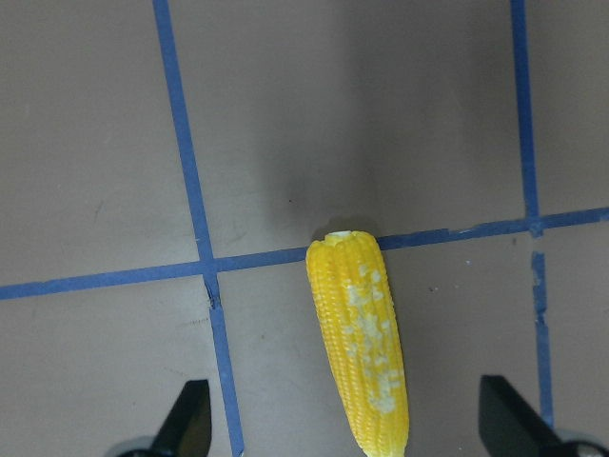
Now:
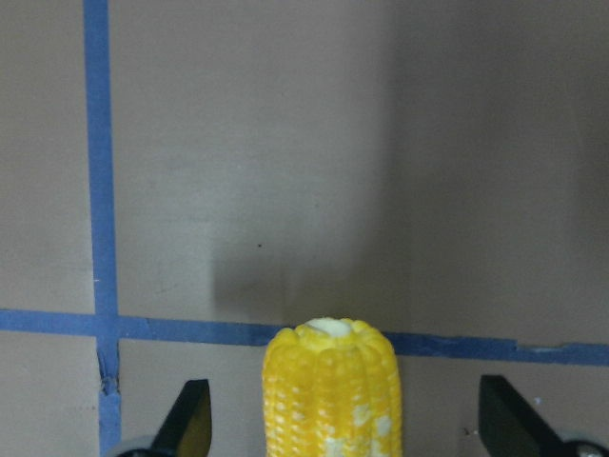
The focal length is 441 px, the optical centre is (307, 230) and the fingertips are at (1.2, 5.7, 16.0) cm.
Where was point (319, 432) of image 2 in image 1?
[343, 284]
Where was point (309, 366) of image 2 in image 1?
[331, 252]
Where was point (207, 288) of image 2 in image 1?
[264, 232]
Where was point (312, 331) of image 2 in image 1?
[329, 237]
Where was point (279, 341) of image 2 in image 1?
[313, 246]
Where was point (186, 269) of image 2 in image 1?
[250, 223]
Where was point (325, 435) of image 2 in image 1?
[346, 285]
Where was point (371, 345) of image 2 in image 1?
[363, 236]
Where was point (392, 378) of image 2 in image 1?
[377, 252]
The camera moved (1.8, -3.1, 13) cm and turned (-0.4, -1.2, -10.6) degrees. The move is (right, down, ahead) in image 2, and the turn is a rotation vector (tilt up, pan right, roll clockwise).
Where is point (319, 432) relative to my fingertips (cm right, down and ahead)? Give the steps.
In image 1: (343, 284)
Lens distortion: small
With the camera's turn undone = (343, 284) rotated by (0.4, 1.2, 10.6) degrees = (342, 288)
Disparity in y = 288 - 432 = -144 px
Pixels from centre = 288 - 230 = 58 px
Depth = (focal length * move down - pixels from centre * move ahead) / disparity = (441 * (-3.1) - 58 * 13) / (-144) = (-1367.1 - 754) / (-144) = -2121.1 / (-144) = 14.7 cm
Right of the camera = (x - centre x) * depth / focal length = (319 - 307) * 14.7 / 441 = 0.4 cm
Down from the camera = (y - centre y) * depth / focal length = (432 - 230) * 14.7 / 441 = 6.7 cm
Offset = (right, down, depth) - fingertips = (0.4, 6.7, 14.7) - (1.2, 5.7, 16.0) = (-0.8, 1.0, -1.3) cm
Between the fingers? yes
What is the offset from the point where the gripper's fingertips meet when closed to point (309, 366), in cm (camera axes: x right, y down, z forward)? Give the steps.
In image 1: (331, 252)
Lens distortion: small
With the camera's turn undone = (331, 252) rotated by (0.4, 1.2, 10.6) degrees = (336, 254)
Disparity in y = 254 - 366 = -112 px
Pixels from centre = 254 - 230 = 24 px
Depth = (focal length * move down - pixels from centre * move ahead) / disparity = (441 * (-3.1) - 24 * 13) / (-112) = (-1367.1 - 312) / (-112) = -1679.1 / (-112) = 15.0 cm
Right of the camera = (x - centre x) * depth / focal length = (309 - 307) * 15.0 / 441 = 0.1 cm
Down from the camera = (y - centre y) * depth / focal length = (366 - 230) * 15.0 / 441 = 4.6 cm
Offset = (right, down, depth) - fingertips = (0.1, 4.6, 15.0) - (1.2, 5.7, 16.0) = (-1.1, -1.1, -1.0) cm
Between the fingers? maybe
